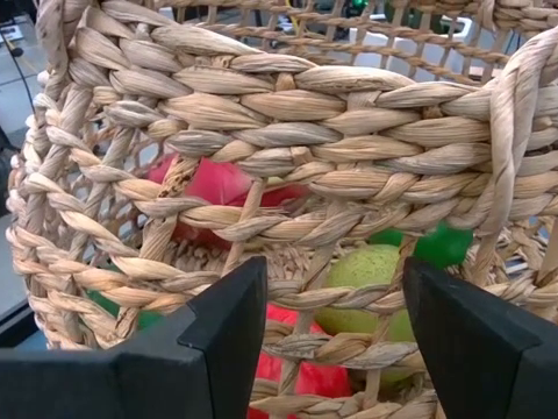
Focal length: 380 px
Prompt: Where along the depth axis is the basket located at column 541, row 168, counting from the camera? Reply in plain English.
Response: 10.4 cm.

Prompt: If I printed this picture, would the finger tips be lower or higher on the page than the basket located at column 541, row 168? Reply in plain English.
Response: In the picture, the finger tips appear lower than the basket located at column 541, row 168.

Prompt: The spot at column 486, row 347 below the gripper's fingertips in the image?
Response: Yes.

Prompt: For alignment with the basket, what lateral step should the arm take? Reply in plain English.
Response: 5.7 cm to the right.

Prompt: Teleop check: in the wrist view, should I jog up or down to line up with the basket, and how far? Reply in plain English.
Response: The basket is 3.1 cm up.

